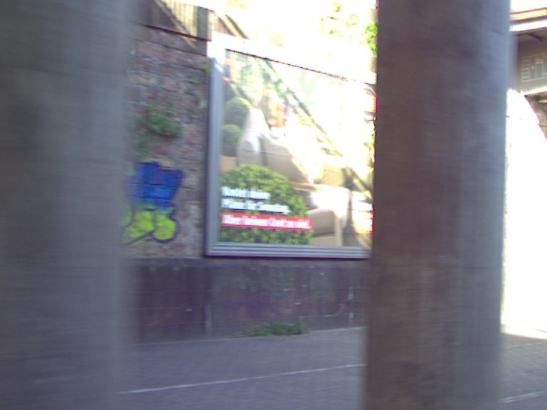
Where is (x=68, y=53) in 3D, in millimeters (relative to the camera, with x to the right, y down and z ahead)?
(-543, -380, 2000)

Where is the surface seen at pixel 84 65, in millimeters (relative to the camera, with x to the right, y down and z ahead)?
(-509, -359, 2043)

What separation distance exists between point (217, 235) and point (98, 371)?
3306 millimetres

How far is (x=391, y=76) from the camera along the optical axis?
3380 mm

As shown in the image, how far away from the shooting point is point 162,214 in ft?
31.8

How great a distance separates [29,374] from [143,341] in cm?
233

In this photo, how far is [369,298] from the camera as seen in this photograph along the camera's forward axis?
3.43 meters

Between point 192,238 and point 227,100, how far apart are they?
187cm

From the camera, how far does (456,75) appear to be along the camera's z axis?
10.8 ft

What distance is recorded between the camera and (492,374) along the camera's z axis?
7.73 meters

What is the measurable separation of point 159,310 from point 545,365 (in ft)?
15.4

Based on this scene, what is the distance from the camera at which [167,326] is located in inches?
374

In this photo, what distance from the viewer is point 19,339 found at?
27.0 ft

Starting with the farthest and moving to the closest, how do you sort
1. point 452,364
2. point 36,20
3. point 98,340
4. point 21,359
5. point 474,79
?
1. point 98,340
2. point 452,364
3. point 21,359
4. point 474,79
5. point 36,20

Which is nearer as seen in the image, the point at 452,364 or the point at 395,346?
the point at 452,364

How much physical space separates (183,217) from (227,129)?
1.31 metres

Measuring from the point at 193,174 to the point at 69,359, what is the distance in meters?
3.15

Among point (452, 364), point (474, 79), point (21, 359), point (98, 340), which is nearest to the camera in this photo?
point (474, 79)

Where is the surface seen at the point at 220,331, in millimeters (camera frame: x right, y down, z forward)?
(-732, 1665, 10072)

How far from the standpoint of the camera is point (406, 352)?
9.24 m

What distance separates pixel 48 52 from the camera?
77.6 inches

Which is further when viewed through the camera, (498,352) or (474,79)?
(498,352)
